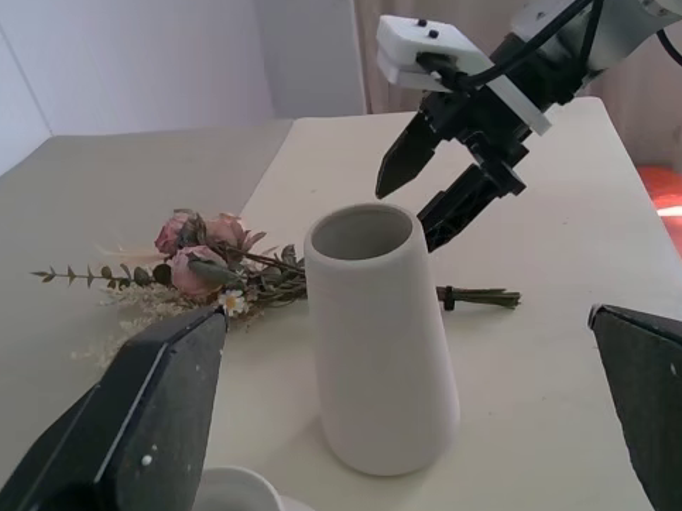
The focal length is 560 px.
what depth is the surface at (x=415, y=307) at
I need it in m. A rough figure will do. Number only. 0.28
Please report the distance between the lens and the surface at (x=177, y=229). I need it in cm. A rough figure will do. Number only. 44
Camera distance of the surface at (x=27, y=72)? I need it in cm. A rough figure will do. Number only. 83
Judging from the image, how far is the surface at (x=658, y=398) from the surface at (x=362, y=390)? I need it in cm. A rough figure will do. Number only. 21
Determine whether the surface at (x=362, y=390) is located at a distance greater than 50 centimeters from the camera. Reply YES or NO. NO
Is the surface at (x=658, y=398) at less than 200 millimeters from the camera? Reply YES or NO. YES
